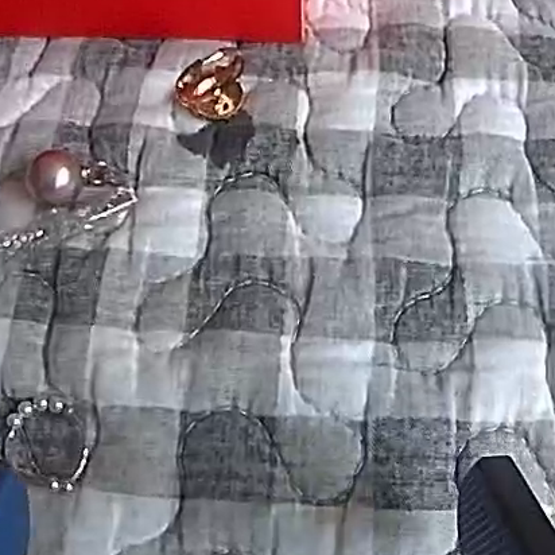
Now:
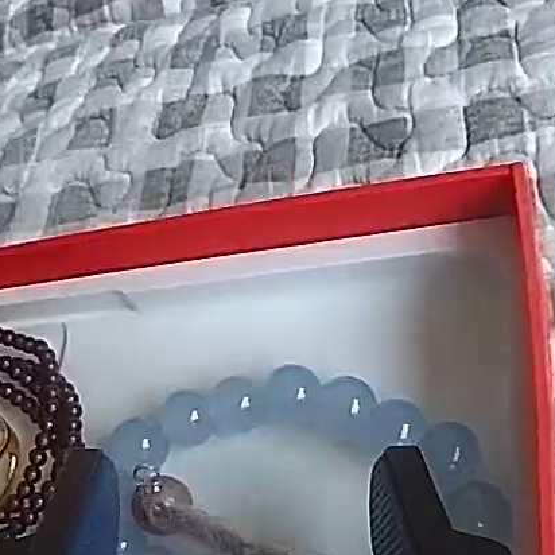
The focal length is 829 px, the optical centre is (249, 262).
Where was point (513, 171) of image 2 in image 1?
out of view
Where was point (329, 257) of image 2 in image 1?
out of view
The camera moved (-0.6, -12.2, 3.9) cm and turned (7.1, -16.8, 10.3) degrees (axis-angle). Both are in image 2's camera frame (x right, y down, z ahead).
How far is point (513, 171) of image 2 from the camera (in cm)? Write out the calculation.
In image 1: out of view, so can't triangulate
Estimated depth ≈ 14.5 cm
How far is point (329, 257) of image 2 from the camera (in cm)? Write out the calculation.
In image 1: out of view, so can't triangulate
Estimated depth ≈ 16.8 cm
